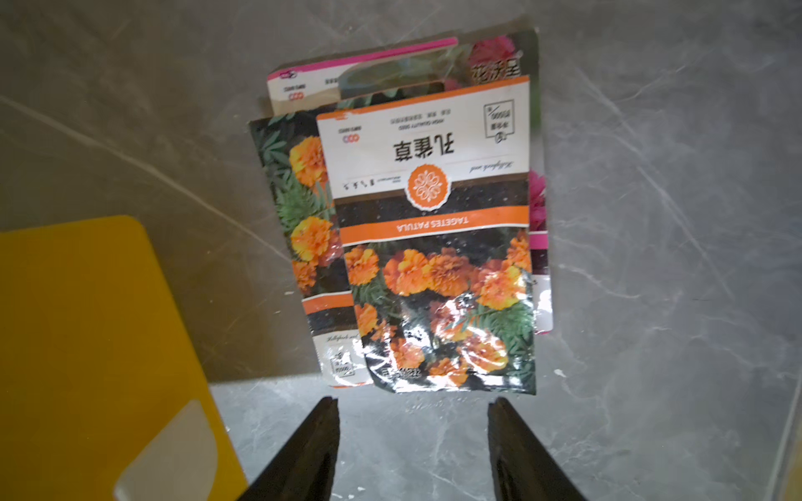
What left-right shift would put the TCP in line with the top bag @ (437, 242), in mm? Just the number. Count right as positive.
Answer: 17
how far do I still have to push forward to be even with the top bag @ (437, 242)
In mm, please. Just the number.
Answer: 94
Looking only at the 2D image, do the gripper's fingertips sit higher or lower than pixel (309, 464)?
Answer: higher
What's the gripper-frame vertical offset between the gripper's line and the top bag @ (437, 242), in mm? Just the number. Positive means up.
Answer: 15
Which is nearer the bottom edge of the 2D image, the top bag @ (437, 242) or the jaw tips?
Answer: the jaw tips
